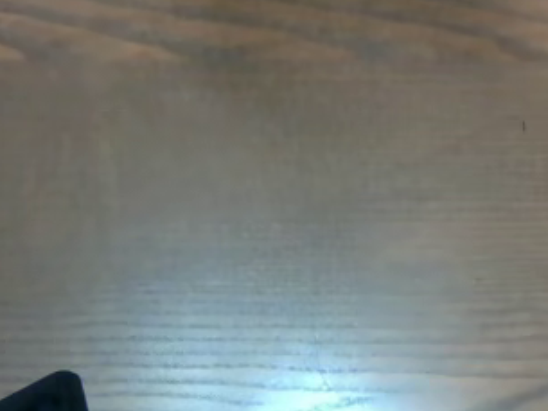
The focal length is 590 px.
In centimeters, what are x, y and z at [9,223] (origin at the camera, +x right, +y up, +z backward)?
(-12.9, -0.9, -31.1)

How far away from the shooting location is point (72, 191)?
0.31 meters

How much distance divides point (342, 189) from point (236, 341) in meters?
0.10

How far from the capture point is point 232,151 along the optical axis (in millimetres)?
307

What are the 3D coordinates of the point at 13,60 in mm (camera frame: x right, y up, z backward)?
(-126, 71, -306)

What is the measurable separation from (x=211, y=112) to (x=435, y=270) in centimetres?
14.5

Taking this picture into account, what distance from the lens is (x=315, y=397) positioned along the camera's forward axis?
12.34 inches

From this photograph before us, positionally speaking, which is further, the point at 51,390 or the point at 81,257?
the point at 81,257

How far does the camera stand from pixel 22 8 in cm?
30.5

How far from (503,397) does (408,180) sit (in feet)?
0.44

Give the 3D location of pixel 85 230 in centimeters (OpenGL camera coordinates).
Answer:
(-9.3, -1.3, -31.0)

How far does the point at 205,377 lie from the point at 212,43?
17.3cm

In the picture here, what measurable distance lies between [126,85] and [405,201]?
154mm

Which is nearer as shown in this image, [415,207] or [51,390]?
[51,390]

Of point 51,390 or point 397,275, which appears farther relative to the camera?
point 397,275

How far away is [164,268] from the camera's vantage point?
1.020ft

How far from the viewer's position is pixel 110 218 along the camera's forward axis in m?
0.31

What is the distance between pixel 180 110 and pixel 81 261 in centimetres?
9.1

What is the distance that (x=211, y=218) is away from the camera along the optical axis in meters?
0.31

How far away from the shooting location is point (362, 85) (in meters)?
0.30

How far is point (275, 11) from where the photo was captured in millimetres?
303
